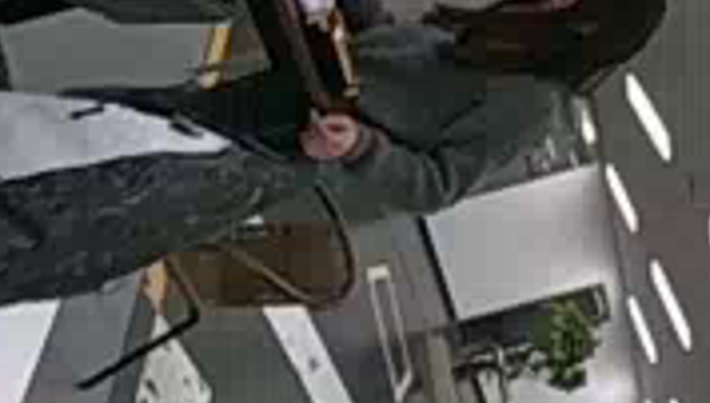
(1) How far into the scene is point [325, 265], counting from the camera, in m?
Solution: Roughly 2.361 m from the viewpoint.
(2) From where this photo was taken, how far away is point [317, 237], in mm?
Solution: Roughly 2403 mm.
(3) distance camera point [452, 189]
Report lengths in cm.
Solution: I'd estimate 159.7 cm.
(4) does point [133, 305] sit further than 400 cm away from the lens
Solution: no
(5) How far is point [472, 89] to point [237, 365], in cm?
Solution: Roughly 227.7 cm.
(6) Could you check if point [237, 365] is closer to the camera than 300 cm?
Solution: no
